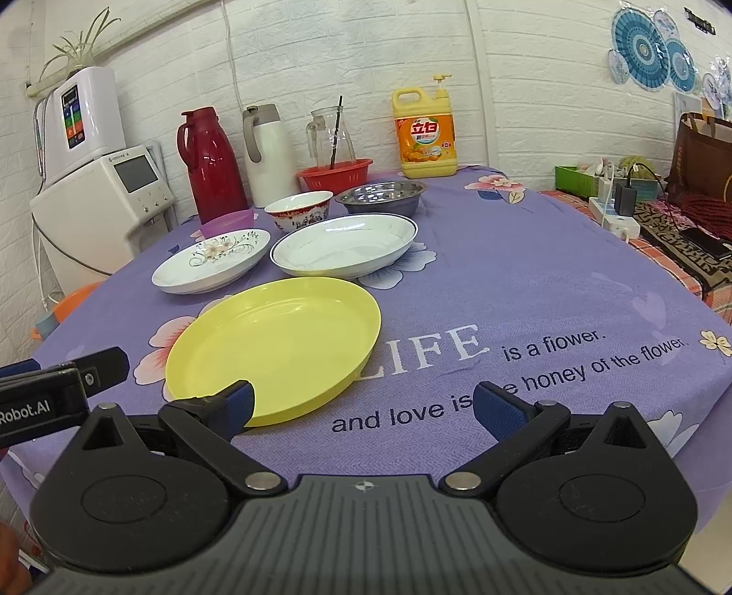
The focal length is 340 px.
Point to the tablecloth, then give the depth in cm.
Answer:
(526, 284), 29.0 cm

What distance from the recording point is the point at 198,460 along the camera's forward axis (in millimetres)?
62

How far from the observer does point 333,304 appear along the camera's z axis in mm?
310

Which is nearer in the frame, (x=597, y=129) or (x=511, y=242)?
(x=511, y=242)

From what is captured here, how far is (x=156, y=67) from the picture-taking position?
0.686 metres

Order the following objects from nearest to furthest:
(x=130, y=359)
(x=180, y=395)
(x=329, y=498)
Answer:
(x=329, y=498)
(x=180, y=395)
(x=130, y=359)

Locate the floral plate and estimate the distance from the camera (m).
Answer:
[212, 261], 0.475 m

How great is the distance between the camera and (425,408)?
192 millimetres

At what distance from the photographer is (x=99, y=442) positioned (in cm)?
6.0

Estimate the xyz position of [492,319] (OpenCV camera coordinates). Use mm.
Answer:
(98, 15, 256)

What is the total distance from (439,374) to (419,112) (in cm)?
70.7

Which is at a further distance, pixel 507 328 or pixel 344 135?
pixel 344 135

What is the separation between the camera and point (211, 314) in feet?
0.989

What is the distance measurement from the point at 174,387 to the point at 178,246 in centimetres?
49.3

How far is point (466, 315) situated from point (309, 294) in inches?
5.86

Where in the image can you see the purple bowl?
[227, 223]

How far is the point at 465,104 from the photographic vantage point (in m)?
0.792

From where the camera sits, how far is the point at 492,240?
389 millimetres

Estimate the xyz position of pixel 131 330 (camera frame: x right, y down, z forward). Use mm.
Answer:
(-284, 36, 336)

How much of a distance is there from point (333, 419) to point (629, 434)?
0.533ft
